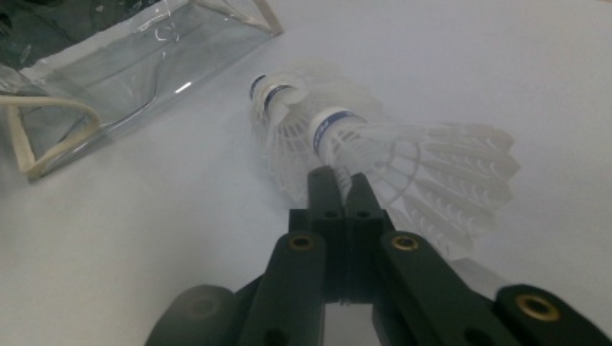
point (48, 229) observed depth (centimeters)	20.3
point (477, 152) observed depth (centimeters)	11.3
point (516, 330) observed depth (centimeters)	5.1
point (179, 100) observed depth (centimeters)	26.7
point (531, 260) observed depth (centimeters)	12.5
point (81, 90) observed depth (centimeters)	32.0
